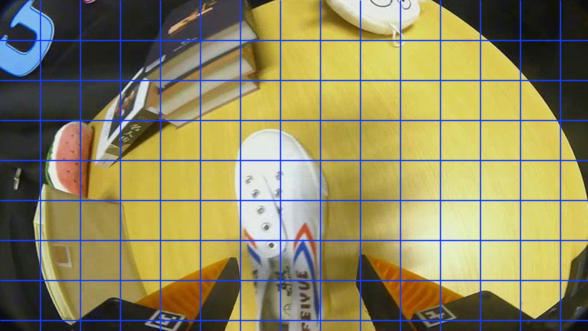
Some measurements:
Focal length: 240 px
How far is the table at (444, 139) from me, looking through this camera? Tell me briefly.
The table at (444, 139) sits 21.6 centimeters from the camera.
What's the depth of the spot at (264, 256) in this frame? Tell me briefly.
From the lens, the spot at (264, 256) is about 19.3 centimeters away.
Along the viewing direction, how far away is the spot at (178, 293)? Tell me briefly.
Seen from the camera, the spot at (178, 293) lies at a depth of 9.3 centimeters.
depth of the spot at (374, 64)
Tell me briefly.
In camera coordinates, the spot at (374, 64) has a depth of 28.1 centimeters.
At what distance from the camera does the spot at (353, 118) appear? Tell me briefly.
The camera is separated from the spot at (353, 118) by 26.6 centimeters.
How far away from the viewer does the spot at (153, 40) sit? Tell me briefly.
The spot at (153, 40) sits 53.7 centimeters from the camera.
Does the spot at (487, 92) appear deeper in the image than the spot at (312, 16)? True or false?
False
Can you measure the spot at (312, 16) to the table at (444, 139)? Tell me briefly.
As the crow flies, the spot at (312, 16) to the table at (444, 139) is 36.4 centimeters.
